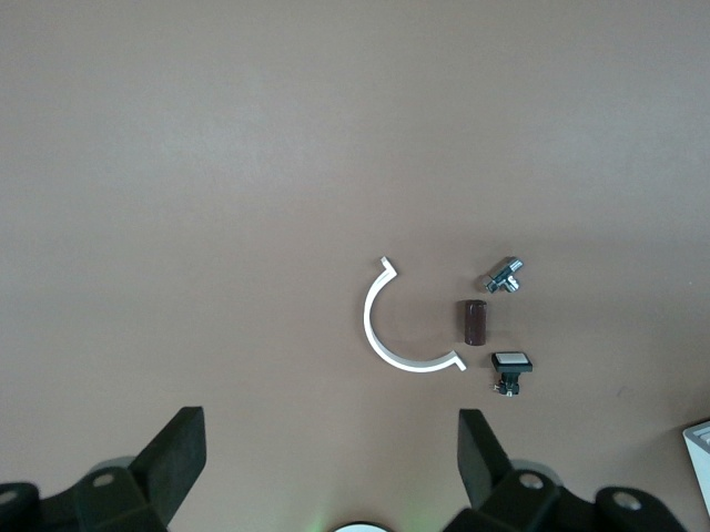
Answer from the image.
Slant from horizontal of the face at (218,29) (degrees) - 0°
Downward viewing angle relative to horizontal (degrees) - 79°
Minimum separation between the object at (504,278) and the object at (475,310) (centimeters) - 1.5 cm
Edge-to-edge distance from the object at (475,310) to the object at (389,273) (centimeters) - 2.1 cm
